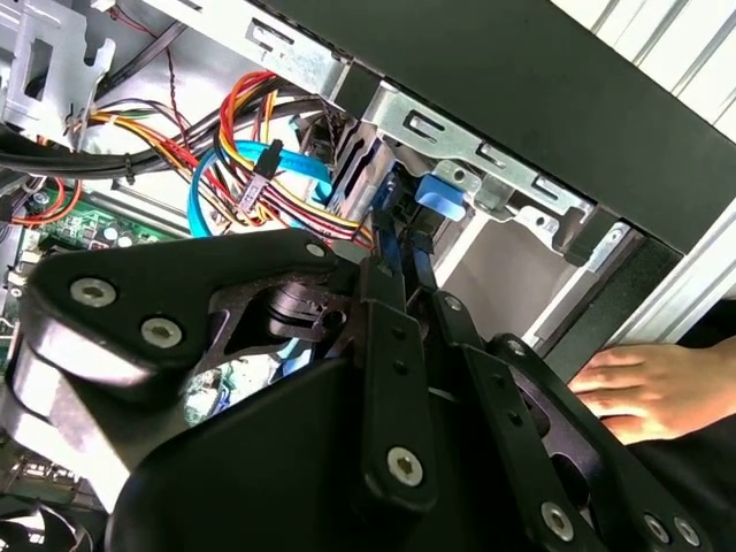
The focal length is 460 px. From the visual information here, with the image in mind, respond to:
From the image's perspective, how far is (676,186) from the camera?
0.14 m

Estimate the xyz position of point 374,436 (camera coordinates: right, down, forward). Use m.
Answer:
(0.001, 0.024, 0.066)

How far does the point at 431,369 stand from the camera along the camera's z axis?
0.365ft

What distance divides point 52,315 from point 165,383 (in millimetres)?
18

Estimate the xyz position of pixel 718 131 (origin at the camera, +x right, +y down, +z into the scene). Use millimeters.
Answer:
(108, -44, 138)

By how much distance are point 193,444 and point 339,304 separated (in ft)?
0.18

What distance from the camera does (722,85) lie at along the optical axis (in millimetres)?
313

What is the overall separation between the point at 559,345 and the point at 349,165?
0.12 m

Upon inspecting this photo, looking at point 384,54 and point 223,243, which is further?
point 384,54

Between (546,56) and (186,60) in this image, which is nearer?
(546,56)

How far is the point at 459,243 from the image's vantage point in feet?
0.55

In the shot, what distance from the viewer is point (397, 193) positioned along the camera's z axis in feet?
0.53

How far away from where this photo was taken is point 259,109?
212 millimetres

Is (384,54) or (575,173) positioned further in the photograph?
(575,173)

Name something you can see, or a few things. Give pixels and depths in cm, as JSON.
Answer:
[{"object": "disk", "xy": [437, 194], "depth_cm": 14.9}]

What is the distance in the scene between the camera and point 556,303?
0.558 ft

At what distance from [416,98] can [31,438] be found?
117mm

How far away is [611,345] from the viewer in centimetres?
42.0
